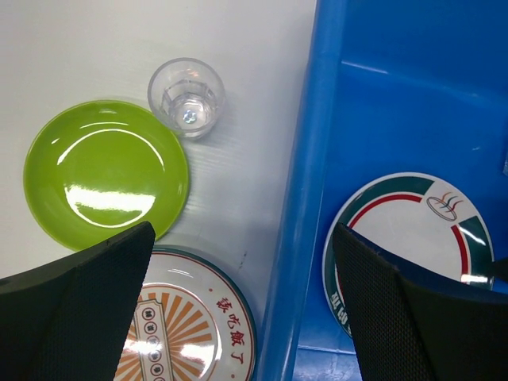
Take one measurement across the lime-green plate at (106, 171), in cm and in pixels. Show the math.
Physical size ≈ 15.0 cm
Opposite edges: (23, 185), (185, 160)
Size in pixels = √((185 - 23)² + (185 - 160)²) = 164 px
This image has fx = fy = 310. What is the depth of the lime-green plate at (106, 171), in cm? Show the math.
Distance = focal length × physical size / size in pixels = 310 × 15.0 / 164 = 28.4 cm
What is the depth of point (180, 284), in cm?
31.3
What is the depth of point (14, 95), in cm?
30.4
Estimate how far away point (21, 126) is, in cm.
30.3
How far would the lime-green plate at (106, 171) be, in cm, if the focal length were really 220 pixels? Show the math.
Distance = focal length × physical size / size in pixels = 220 × 15.0 / 164 = 20.1 cm
